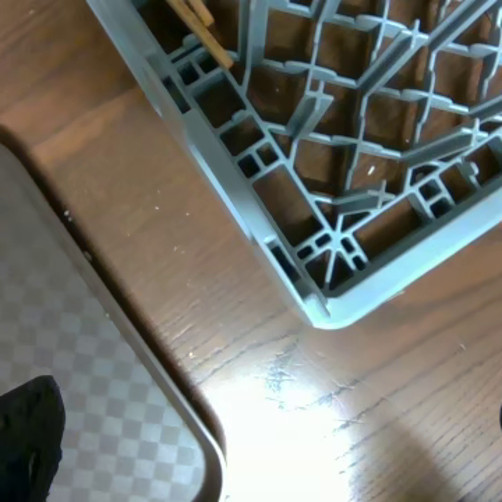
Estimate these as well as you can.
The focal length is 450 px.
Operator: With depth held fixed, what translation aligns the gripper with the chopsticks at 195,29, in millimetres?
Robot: Left 46 mm; up 79 mm
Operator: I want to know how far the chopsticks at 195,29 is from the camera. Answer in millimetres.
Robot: About 264 mm
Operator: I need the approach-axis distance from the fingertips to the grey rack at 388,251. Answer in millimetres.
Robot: About 193 mm
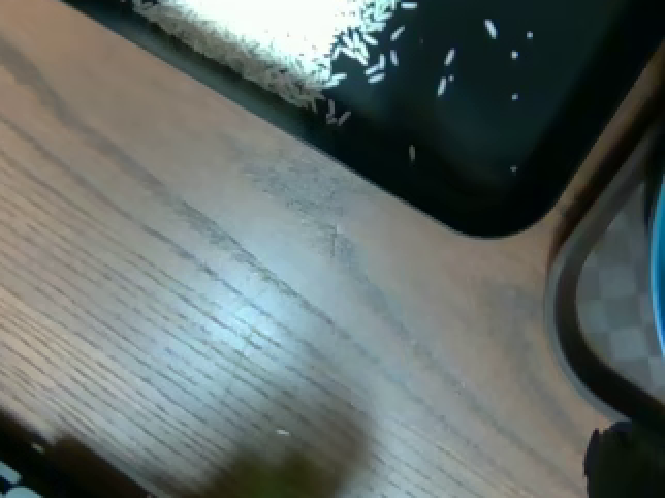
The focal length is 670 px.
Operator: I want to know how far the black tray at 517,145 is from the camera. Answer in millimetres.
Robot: About 253 mm
